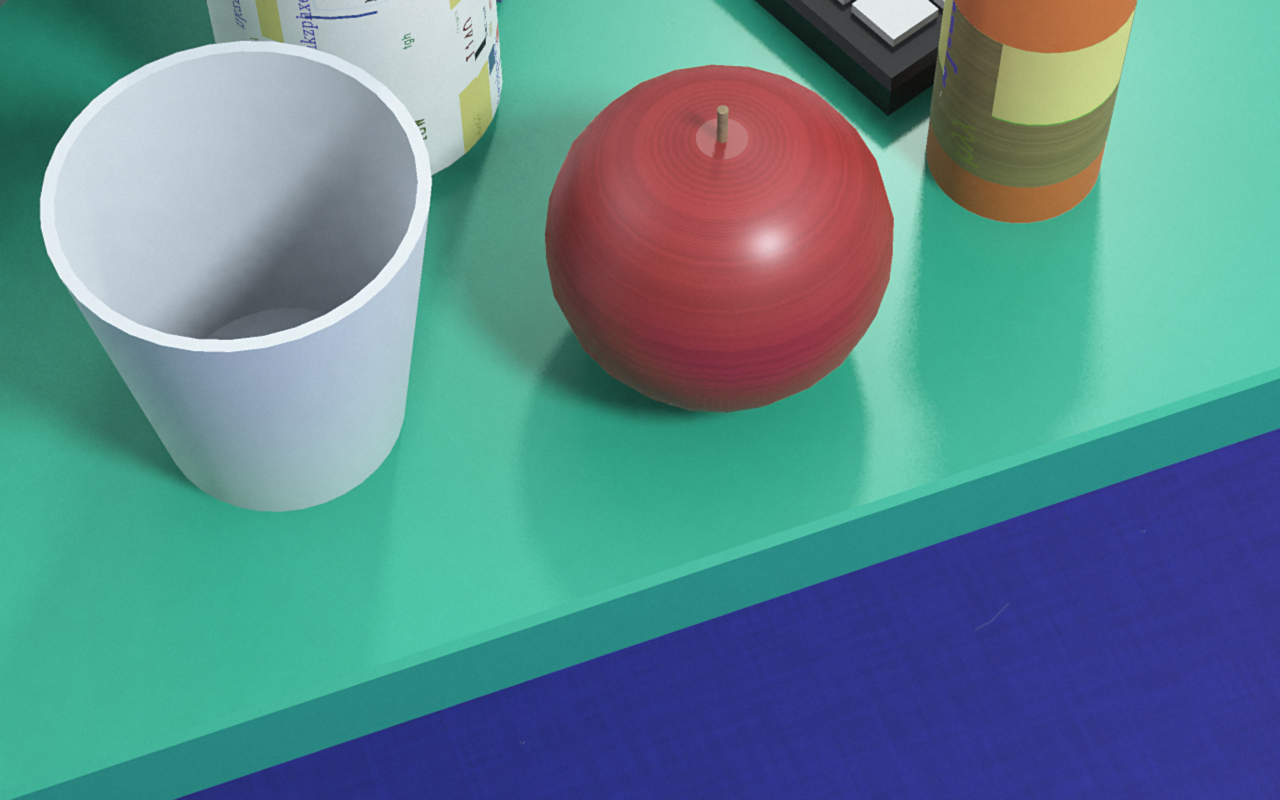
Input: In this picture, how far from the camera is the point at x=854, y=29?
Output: 70.3 centimetres
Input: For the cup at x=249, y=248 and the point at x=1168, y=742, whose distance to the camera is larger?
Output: the point at x=1168, y=742
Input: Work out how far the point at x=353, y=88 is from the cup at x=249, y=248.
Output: 6.5 centimetres
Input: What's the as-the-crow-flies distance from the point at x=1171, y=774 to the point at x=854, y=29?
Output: 69.2 centimetres
